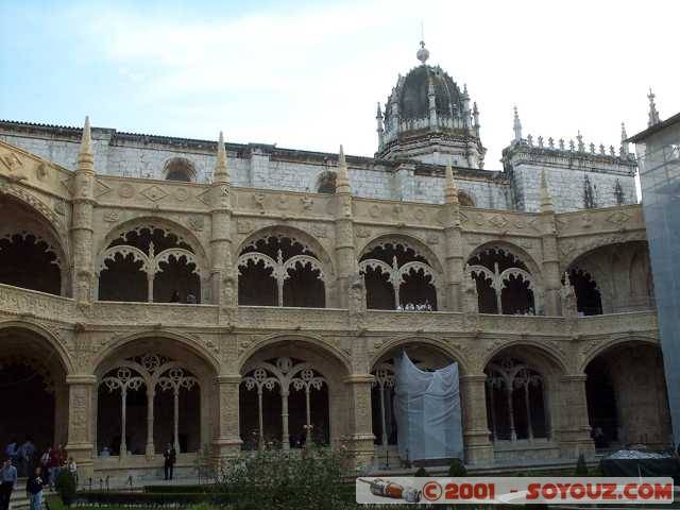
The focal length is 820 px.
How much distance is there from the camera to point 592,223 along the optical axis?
121 feet

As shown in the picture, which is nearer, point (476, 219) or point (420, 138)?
point (476, 219)

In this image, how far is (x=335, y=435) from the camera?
31781mm

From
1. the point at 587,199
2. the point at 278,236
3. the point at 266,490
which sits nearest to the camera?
the point at 266,490

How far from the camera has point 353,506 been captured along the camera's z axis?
15.1 meters

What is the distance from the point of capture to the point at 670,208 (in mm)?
33312

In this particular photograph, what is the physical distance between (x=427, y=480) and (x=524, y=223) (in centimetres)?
2633

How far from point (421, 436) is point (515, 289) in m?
11.3

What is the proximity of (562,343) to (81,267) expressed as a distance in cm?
1994

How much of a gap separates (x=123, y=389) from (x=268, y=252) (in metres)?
9.05

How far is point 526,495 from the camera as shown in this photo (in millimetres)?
10727

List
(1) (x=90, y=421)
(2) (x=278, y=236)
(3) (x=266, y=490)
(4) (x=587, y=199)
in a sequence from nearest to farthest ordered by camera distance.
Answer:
1. (3) (x=266, y=490)
2. (1) (x=90, y=421)
3. (2) (x=278, y=236)
4. (4) (x=587, y=199)

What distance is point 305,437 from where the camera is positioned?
33.1 metres

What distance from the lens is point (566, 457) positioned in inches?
1346

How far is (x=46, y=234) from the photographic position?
29.3 m

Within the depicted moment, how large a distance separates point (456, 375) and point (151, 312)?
12.2m

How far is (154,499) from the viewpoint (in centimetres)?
2064

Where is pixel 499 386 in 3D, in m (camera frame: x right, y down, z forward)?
(6.98, 5.73, 35.94)

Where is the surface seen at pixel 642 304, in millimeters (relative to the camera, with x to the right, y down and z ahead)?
(13653, 2231, 37188)

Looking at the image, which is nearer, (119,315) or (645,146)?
(119,315)

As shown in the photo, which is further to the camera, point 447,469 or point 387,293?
point 387,293

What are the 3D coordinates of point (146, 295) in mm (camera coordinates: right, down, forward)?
(-8162, 1722, 34656)

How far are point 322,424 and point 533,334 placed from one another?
979 centimetres
